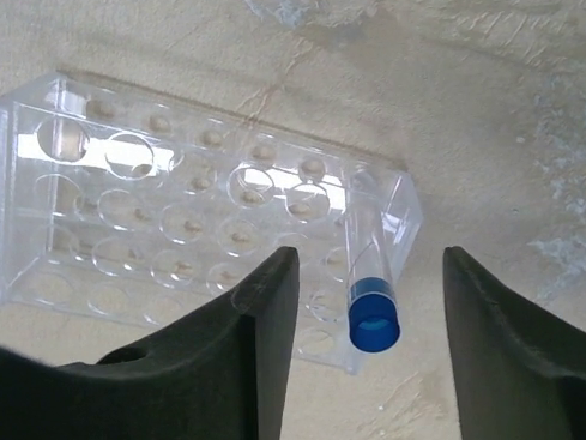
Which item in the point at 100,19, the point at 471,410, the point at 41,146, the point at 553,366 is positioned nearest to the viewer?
the point at 553,366

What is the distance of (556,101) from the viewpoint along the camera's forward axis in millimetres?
182

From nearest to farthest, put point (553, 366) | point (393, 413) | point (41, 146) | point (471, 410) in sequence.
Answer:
point (553, 366), point (471, 410), point (41, 146), point (393, 413)

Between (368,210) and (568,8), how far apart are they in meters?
0.104

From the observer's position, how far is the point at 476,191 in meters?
0.202

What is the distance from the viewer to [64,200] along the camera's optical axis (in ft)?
0.704

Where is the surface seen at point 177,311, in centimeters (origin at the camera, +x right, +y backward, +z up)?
(-4.9, -23.8, -3.9)

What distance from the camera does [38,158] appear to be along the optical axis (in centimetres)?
20.7

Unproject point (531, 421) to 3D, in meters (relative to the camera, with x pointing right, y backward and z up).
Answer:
(0.030, -0.062, -0.025)

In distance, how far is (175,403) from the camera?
6.1 centimetres

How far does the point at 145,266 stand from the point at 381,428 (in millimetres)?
146

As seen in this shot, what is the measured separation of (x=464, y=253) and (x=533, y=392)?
74 mm

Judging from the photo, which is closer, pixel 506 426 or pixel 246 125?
pixel 506 426

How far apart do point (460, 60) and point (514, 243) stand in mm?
84

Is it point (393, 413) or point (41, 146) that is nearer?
point (41, 146)

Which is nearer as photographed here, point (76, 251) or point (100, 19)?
point (100, 19)

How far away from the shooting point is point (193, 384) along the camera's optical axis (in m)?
0.066

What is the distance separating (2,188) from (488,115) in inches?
7.27

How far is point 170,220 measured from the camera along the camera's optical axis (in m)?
0.216

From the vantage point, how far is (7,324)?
24.6cm

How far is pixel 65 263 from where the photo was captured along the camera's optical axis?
22.9cm

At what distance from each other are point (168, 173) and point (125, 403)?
0.531 feet

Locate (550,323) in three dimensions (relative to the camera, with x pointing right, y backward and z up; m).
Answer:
(0.045, -0.086, -0.018)
